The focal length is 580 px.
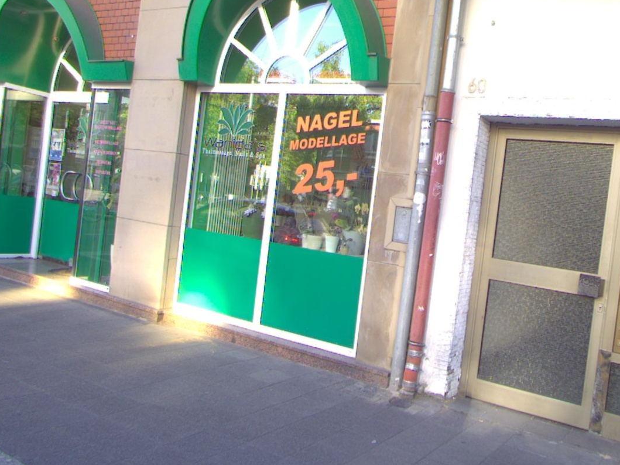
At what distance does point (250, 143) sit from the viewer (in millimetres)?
5799

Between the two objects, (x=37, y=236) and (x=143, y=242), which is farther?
(x=37, y=236)

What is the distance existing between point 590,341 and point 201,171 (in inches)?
166

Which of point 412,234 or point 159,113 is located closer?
point 412,234

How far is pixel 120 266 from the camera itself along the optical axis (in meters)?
6.67

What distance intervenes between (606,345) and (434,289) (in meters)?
1.36

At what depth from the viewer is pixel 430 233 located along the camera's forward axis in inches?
174

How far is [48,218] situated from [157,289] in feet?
10.9

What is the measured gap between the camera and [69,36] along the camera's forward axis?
705 centimetres

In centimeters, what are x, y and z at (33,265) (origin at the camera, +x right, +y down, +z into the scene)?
(-371, 43, 867)

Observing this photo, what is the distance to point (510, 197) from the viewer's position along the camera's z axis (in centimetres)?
466

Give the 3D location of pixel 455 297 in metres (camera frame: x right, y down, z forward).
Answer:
(1.14, 0.50, 4.45)

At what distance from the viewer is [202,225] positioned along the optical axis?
6486 mm

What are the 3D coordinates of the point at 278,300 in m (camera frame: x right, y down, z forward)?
(-0.27, 0.61, 5.52)

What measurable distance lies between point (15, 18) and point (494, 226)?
668 centimetres

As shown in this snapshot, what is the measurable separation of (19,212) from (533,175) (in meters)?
7.16

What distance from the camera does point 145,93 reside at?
6527mm

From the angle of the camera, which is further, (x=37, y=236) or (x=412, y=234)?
(x=37, y=236)

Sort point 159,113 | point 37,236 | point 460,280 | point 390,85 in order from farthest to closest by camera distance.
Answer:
1. point 37,236
2. point 159,113
3. point 390,85
4. point 460,280

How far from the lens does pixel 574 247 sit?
13.5ft

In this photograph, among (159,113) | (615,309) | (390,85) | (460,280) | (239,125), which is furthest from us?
(159,113)

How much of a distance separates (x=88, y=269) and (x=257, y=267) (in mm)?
2711

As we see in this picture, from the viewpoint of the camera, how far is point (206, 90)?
624cm
